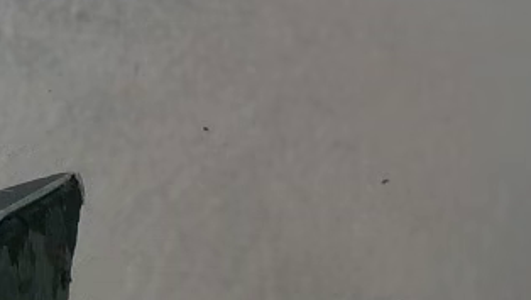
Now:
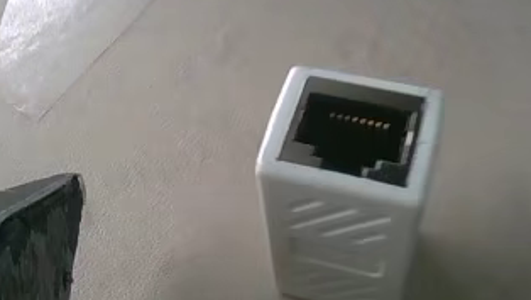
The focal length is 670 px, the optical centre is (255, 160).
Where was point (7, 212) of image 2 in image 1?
on the gripper
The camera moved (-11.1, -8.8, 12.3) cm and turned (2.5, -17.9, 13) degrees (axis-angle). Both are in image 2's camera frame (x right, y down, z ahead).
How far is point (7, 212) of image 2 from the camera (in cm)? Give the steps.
Same point in image 1: it moves with the camera, so can't triangulate
Depth ≈ 7.5 cm
